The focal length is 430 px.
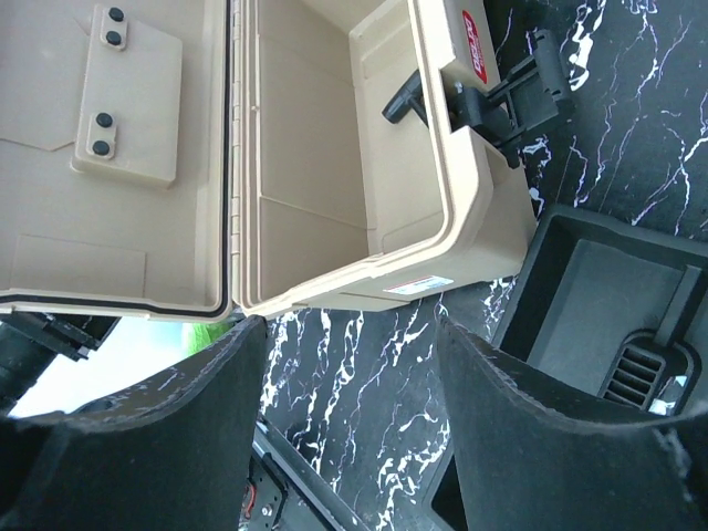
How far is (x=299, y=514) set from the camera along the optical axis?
0.55m

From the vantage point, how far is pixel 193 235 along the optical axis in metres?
0.43

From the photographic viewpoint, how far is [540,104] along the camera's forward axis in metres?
0.26

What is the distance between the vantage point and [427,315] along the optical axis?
1.504 ft

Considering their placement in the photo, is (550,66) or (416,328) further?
(416,328)

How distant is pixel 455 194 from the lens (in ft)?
0.82

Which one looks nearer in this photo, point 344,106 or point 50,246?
point 50,246

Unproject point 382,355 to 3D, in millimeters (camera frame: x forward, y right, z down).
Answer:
(494, 27, 97)

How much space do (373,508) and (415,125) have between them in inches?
17.00

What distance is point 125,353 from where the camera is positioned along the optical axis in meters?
0.79

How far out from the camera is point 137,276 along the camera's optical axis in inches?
15.02

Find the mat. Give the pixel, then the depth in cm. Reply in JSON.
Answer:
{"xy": [349, 365], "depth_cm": 52.8}

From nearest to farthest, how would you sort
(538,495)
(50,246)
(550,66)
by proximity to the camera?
(538,495) → (550,66) → (50,246)

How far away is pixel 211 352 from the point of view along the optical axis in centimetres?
10.7

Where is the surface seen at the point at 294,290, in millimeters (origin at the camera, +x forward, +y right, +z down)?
(339, -50, 16)

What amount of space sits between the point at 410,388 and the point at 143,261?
11.49 inches

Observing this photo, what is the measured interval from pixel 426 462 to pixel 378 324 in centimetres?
15.5
